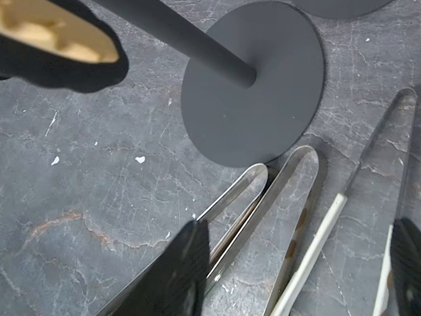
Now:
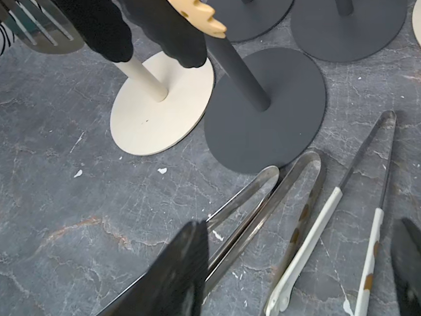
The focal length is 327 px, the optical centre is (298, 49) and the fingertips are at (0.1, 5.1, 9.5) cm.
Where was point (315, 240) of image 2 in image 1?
[316, 254]
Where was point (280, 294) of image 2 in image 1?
out of view
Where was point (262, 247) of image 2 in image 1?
[255, 258]
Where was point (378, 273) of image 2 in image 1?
[390, 309]
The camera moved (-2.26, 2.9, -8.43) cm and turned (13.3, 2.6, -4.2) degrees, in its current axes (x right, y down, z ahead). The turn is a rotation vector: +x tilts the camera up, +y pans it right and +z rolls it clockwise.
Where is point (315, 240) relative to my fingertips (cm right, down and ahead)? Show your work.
In image 1: (316, 254)
Lens distortion: small
With the camera's turn undone = (316, 254) rotated by (-13.3, -2.6, 4.2) degrees = (282, 381)
Disparity in y = 381 - 240 = 141 px
Pixels from centre = 381 - 49 = 332 px
Depth = (focal length × move down - pixels from centre × move ahead) / disparity = (327 × 2.9 - 332 × (-8.43)) / 141 = (948.3 - (-2798.76)) / 141 = 3747.06 / 141 = 26.6 cm
Right of the camera ≈ 1.4 cm
Down from the camera ≈ 14.5 cm
From the fingertips = (right, down, depth) - fingertips = (1.4, 14.5, 26.6) - (0.1, 5.1, 9.5) = (1.3, 9.4, 17.1) cm
Between the fingers? no
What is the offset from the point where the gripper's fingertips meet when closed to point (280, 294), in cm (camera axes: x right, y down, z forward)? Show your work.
In image 1: out of view, so can't triangulate
Estimated depth ≈ 24.2 cm
Right of the camera ≈ -1.3 cm
Down from the camera ≈ 16.9 cm
From the fingertips = (right, down, depth) - fingertips = (-1.3, 16.9, 24.2) - (0.1, 5.1, 9.5) = (-1.4, 11.8, 14.7) cm
Between the fingers? no
